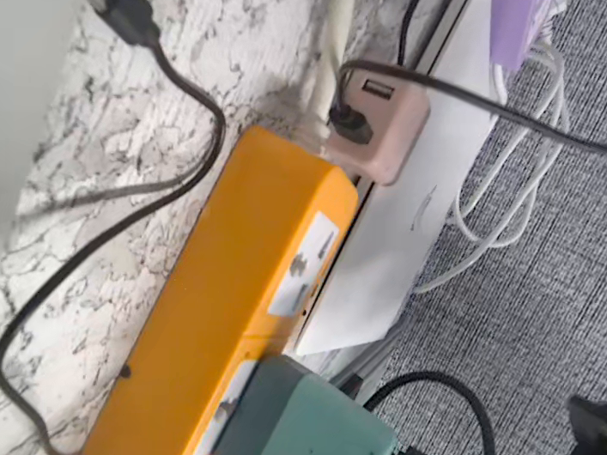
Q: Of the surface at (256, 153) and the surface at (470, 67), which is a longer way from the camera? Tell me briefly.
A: The surface at (470, 67) is the farther one.
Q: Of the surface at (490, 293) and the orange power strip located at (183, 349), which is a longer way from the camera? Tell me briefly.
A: The surface at (490, 293) is the farther one.
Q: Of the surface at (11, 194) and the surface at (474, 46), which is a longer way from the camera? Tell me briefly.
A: The surface at (474, 46) is the farther one.
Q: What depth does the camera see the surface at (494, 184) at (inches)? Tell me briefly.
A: Its depth is about 29.3 in.
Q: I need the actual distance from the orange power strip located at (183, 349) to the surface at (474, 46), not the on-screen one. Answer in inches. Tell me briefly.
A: Best guess: 10.6 in.
